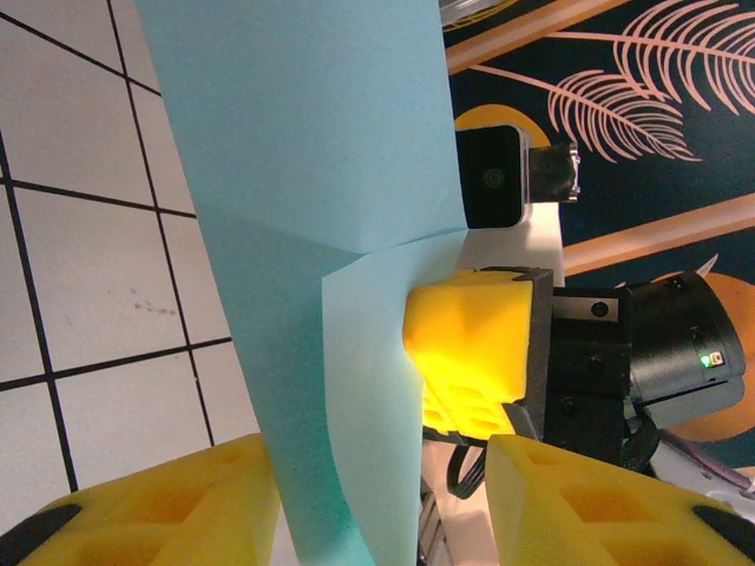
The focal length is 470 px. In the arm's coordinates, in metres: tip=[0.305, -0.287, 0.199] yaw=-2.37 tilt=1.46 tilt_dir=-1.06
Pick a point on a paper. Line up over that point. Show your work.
Paper: pixel (373, 382)
Spot straight below the gripper: (375, 457)
Offset right in the picture ≈ -0.010 m
Offset up in the picture ≈ 0.011 m
Picture right, in the arm's axes = (cos(yaw), sin(yaw)) = (cos(-2.37), sin(-2.37)) = (-0.717, -0.697)
Picture up, in the arm's axes = (-sin(yaw), cos(yaw)) = (0.697, -0.717)
Move = offset right · picture right + offset up · picture up = -0.010 · (-0.717, -0.697) + 0.011 · (0.697, -0.717) = (0.015, -0.001) m
New position = tip + move = (0.305, -0.287) + (0.015, -0.001) = (0.320, -0.288) m
Length of the move = √(0.015² + (-0.001)²) = 0.015 m
Lined up already (within 0.02 m)? 0.015 < 0.02, so yes
